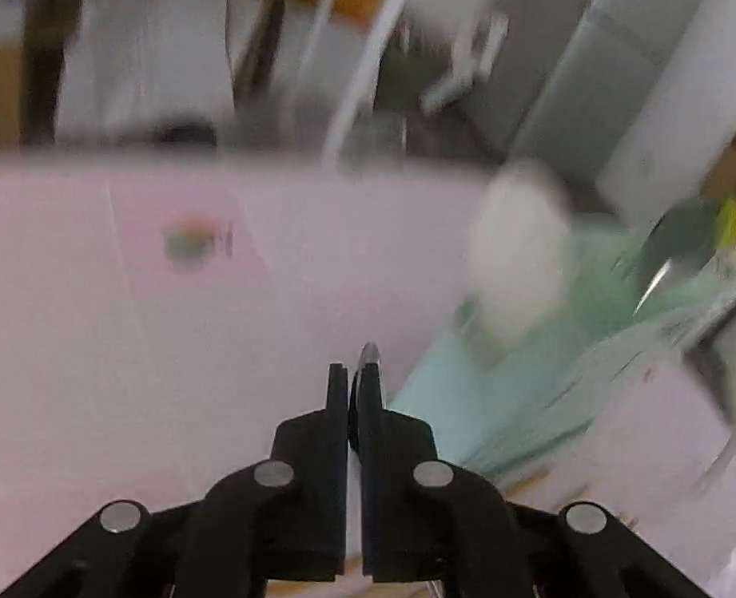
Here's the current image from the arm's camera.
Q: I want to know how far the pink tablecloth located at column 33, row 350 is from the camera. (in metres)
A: 0.2
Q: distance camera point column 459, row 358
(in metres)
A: 0.2
